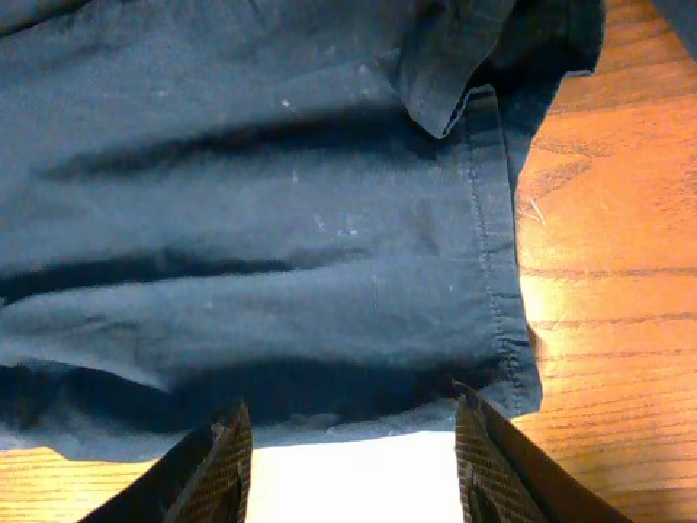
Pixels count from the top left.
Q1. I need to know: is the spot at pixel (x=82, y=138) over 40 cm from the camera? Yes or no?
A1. no

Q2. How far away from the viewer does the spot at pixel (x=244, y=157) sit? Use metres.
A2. That's 0.198 m.

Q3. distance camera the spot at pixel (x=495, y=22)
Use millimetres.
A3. Approximately 139 mm.

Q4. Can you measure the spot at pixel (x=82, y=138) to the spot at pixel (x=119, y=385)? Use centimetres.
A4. 12.0 cm

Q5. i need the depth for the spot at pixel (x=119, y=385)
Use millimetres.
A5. The spot at pixel (x=119, y=385) sits about 236 mm away.

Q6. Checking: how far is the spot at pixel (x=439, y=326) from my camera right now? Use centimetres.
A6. 21.0 cm, roughly.

